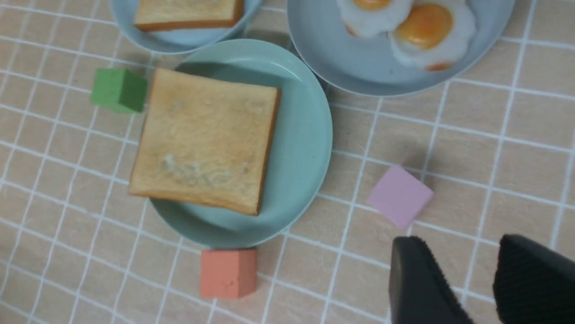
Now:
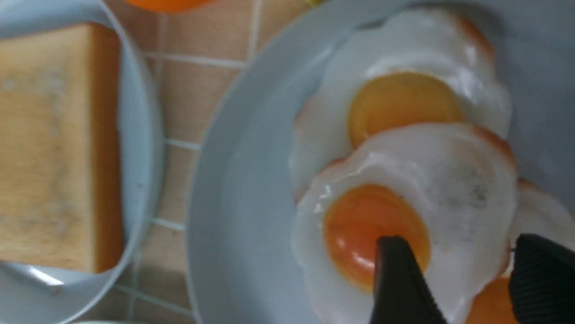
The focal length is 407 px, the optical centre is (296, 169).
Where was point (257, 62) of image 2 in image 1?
out of view
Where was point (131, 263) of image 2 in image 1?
[243, 30]
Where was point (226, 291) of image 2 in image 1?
[300, 26]
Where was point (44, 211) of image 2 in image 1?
out of view
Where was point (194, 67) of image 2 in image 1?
out of view
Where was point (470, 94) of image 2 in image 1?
out of view
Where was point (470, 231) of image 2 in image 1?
out of view
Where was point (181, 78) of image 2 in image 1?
out of view
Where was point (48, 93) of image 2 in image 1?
out of view
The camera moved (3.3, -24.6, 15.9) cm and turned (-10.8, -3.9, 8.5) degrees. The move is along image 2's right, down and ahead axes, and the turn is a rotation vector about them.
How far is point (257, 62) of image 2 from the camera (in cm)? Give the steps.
Match in image 1: out of view, so can't triangulate
Depth ≈ 15.3 cm
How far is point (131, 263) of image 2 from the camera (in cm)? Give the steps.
Match in image 1: (243, 30)
Lens distortion: small
Corrected for the turn = (243, 30) rotated by (10.8, 3.9, -8.5) degrees = (240, -52)
Parallax in y = -52 − 263 = -315 px
Pixels from centre = -52 − 169 = -221 px
Depth = (focal length × move down − pixels from centre × move ahead) / parallax = (407 × (-24.6) − (-221) × 15.9) / (-315) = (-10012.2 − (-3513.9)) / (-315) = -6498.3 / (-315) = 20.6 cm
